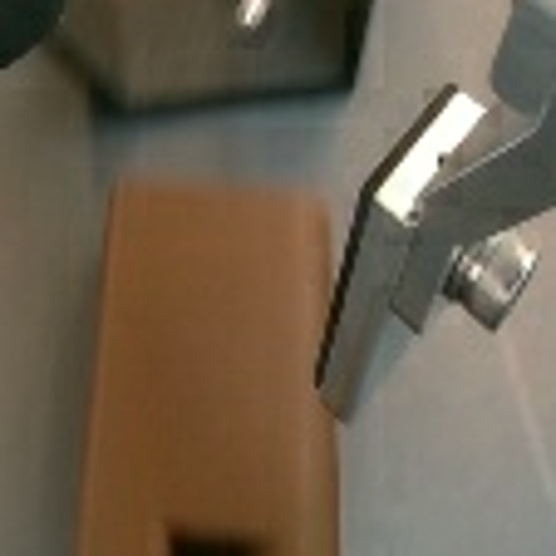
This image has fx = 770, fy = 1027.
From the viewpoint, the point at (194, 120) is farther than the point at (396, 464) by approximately 43 mm.
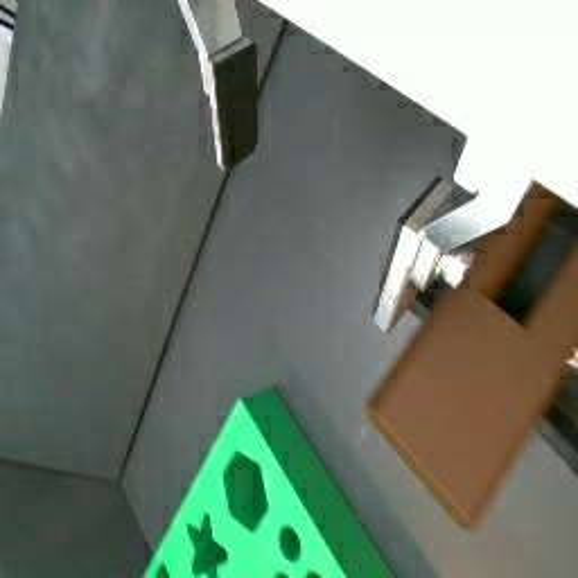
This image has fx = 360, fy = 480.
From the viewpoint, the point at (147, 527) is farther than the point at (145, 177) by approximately 108 mm.
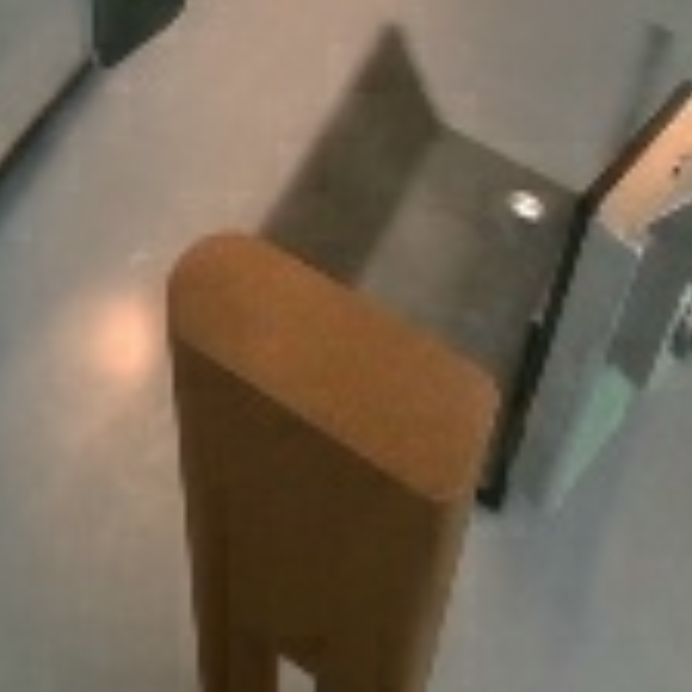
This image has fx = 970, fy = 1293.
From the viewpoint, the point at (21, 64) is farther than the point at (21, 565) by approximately 85 mm.
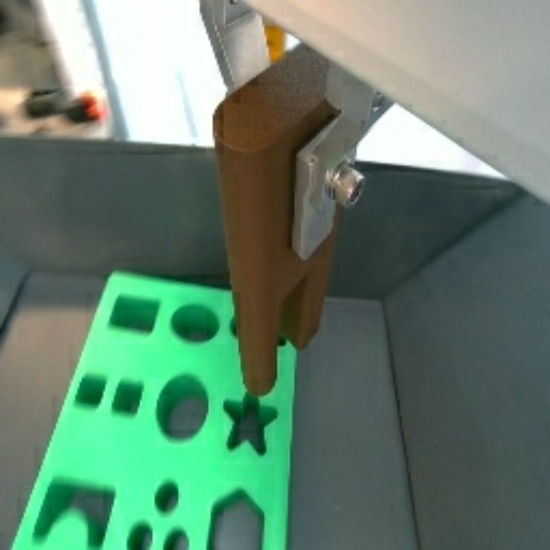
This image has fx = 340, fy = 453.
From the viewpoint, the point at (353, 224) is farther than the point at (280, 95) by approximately 283 mm.
